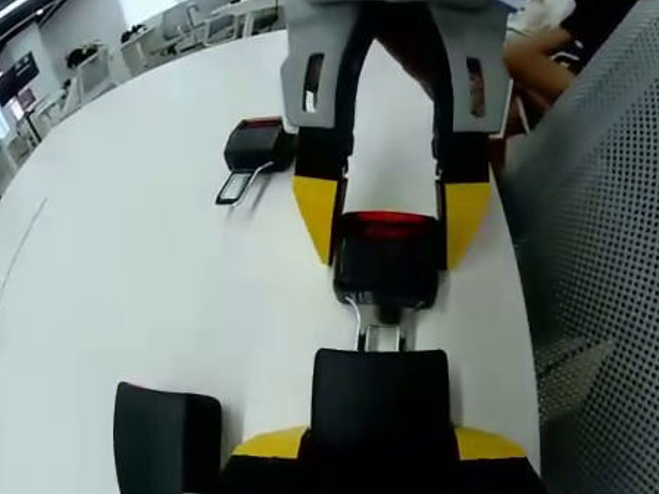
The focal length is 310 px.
How far does pixel (453,394) lie from the point of view of this shot? Round it.

5 inches

In terms of distance to the camera, which is greater: pixel (549,225) or pixel (446,63)?

pixel (549,225)

Let me know the depth of pixel (311,316). Round it.

6 inches

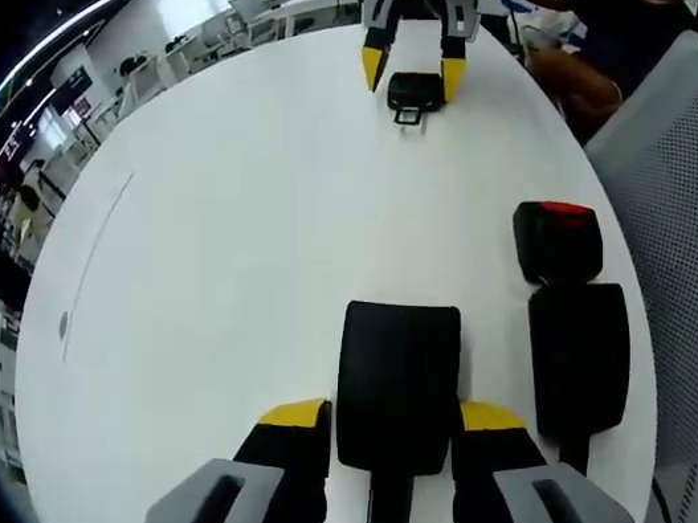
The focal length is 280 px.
How far does pixel (351,479) lie from the point of view of this shot? Round it.

4 inches

In terms of distance to the camera, which is greater: pixel (364,366) or pixel (241,101)?

pixel (241,101)

Let me know the depth of pixel (469,305). Round it.

6 inches

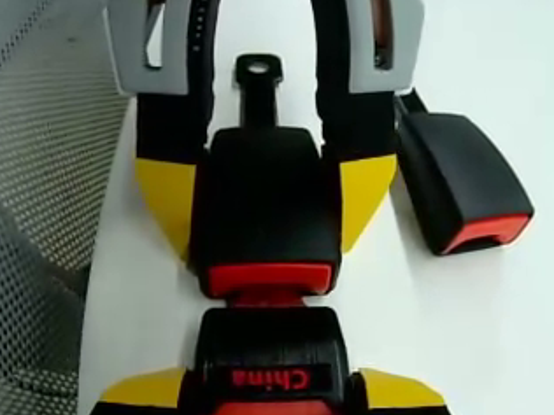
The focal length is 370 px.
How far does pixel (253,49) lie from the point of view of this shot? Round it.

9 inches

In terms of distance to the camera, which is greater: pixel (433,41) or pixel (137,6)?

pixel (433,41)

Let me know the depth of pixel (272,296). Round it.

5 inches

